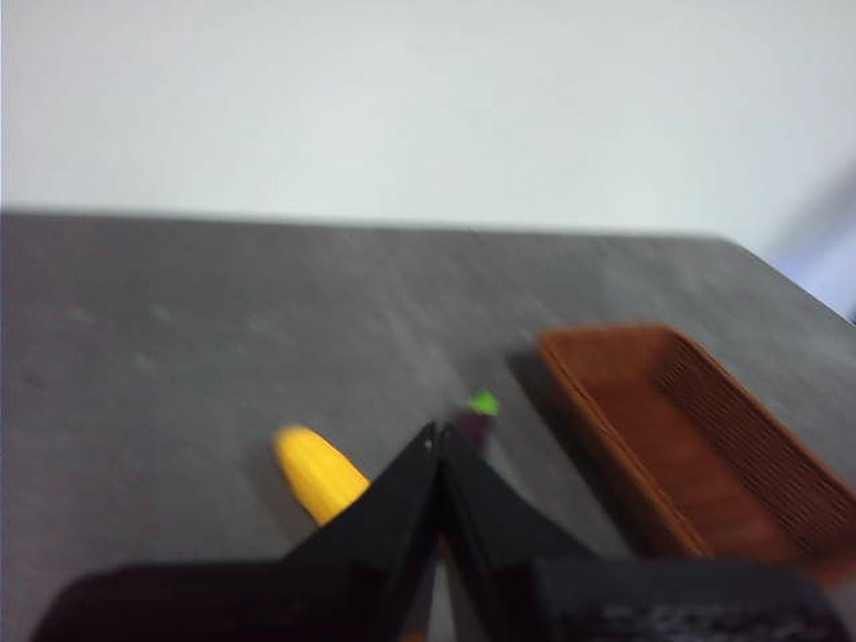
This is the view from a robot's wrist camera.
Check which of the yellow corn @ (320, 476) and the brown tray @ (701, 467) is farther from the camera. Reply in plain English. It would be the brown tray.
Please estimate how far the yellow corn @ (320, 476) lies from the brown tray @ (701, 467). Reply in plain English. The distance is about 36 cm.
